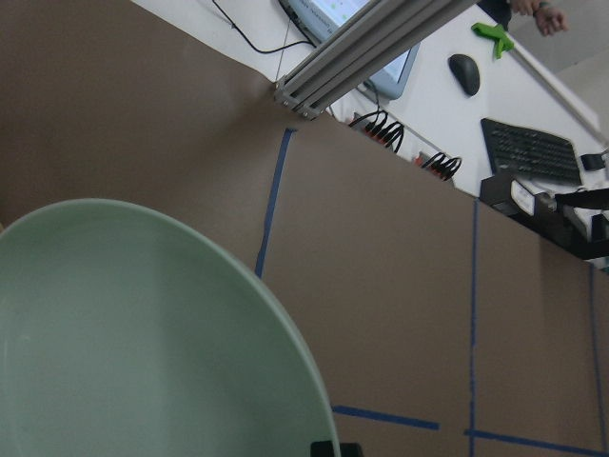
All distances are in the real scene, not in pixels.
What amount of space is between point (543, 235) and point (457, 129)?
322mm

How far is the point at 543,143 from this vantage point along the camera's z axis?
4.024ft

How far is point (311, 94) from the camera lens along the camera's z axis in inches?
22.55

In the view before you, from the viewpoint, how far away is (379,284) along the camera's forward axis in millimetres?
641

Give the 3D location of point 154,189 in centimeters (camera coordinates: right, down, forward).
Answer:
(-16.3, -4.4, 48.1)

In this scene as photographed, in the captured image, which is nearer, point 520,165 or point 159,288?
point 159,288

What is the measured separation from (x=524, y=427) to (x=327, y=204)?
526 millimetres

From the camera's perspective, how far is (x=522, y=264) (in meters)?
0.86

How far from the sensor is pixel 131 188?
0.47 m

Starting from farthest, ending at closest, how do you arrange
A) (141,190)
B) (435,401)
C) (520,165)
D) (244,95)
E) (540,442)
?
(520,165) > (540,442) > (435,401) > (244,95) > (141,190)

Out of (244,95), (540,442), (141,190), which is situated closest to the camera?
(141,190)

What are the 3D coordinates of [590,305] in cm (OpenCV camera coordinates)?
(63.4, 16.6, 97.6)

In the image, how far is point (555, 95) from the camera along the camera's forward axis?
137.5cm

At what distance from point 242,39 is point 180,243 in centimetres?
62.4

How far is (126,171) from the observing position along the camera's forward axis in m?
0.47

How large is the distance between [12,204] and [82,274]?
0.874ft

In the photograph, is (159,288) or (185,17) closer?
(159,288)

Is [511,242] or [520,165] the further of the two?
[520,165]

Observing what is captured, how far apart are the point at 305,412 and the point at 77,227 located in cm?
12.9

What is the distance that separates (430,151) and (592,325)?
1.706ft

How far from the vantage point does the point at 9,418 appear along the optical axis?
0.20m

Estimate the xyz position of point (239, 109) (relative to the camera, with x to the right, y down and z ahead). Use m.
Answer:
(-0.083, -0.154, 0.565)

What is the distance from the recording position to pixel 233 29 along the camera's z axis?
28.33 inches
